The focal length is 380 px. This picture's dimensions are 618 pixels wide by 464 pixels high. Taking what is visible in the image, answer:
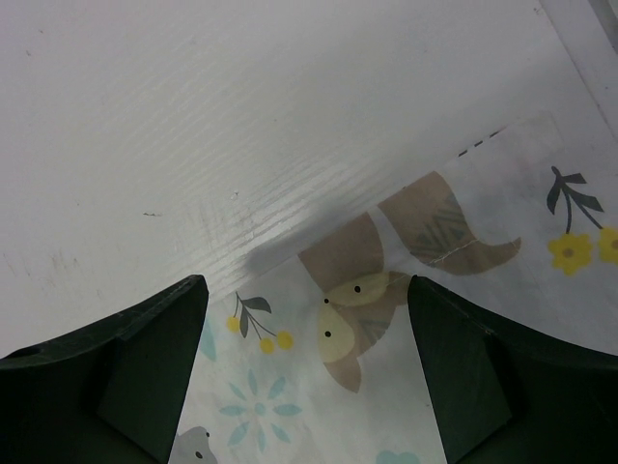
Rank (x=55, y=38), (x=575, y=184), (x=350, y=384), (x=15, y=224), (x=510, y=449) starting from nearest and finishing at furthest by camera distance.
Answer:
(x=510, y=449) → (x=575, y=184) → (x=350, y=384) → (x=55, y=38) → (x=15, y=224)

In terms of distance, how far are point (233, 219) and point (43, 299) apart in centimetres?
12.4

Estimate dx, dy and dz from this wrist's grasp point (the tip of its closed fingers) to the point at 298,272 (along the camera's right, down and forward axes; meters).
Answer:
(-0.003, -0.003, 0.013)

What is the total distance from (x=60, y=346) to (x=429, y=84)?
0.455 feet

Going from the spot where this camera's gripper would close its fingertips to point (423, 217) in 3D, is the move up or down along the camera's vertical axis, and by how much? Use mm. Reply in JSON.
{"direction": "up", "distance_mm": 26}

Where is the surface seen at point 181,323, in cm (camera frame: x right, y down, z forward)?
(-4.0, 3.0, 12.2)

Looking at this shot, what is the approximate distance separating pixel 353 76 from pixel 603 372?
12.6cm

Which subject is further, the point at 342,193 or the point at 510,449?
the point at 342,193

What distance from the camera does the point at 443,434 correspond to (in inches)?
4.36

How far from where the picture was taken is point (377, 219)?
150 millimetres

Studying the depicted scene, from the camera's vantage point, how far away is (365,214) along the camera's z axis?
0.15 metres

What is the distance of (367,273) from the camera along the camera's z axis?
154 mm

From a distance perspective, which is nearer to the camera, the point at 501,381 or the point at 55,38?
the point at 501,381

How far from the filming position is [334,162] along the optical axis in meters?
0.15

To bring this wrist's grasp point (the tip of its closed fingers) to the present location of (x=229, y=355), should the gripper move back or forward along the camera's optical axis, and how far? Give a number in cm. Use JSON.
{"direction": "forward", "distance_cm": 2.7}

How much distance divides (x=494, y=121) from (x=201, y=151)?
119 millimetres

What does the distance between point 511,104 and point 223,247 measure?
0.416ft

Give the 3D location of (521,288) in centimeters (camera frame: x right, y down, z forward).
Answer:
(7.9, 2.1, 13.9)

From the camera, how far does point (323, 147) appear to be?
6.03 inches

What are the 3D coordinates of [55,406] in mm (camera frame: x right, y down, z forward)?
(-42, 29, 63)

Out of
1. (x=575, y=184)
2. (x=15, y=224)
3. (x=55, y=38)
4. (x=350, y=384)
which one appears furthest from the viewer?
(x=15, y=224)

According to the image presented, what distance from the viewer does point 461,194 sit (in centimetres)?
14.1

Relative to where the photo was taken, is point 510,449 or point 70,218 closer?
point 510,449

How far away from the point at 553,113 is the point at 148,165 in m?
0.17

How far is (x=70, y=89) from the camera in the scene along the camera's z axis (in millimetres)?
184

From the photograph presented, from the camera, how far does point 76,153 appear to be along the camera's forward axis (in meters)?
0.19

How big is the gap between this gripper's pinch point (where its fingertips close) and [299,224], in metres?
0.03
